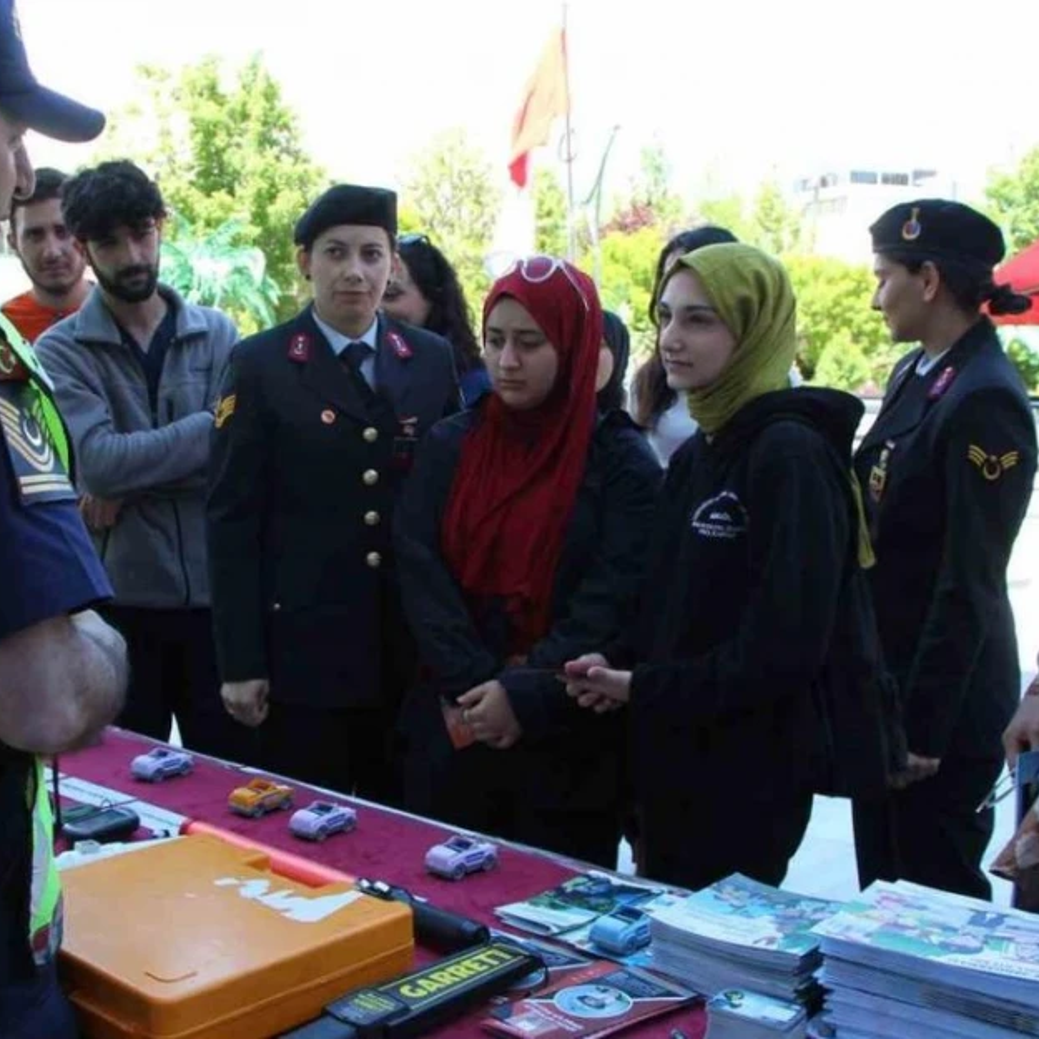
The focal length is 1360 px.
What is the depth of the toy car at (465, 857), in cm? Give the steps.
Edges: (425, 869), (496, 845)
Actual span ≈ 9.9 cm
Apparent span = sqrt((496 - 425)^2 + (869 - 845)^2) = 75 px
Distance = focal length * actual span / apparent span = 1360 * 9.9 / 75 = 179.5 cm
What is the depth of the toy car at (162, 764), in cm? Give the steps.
Edges: (130, 771), (192, 756)
Actual span ≈ 10.5 cm
Apparent span = sqrt((192 - 130)^2 + (771 - 756)^2) = 64 px
Distance = focal length * actual span / apparent span = 1360 * 10.5 / 64 = 223.1 cm
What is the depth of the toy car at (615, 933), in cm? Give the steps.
Edges: (586, 935), (651, 935)
Actual span ≈ 7.4 cm
Apparent span = 651 - 586 = 65 px
Distance = focal length * actual span / apparent span = 1360 * 7.4 / 65 = 154.8 cm
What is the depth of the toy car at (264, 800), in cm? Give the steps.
Edges: (227, 797), (293, 797)
Actual span ≈ 9.9 cm
Apparent span = 293 - 227 = 66 px
Distance = focal length * actual span / apparent span = 1360 * 9.9 / 66 = 204.0 cm
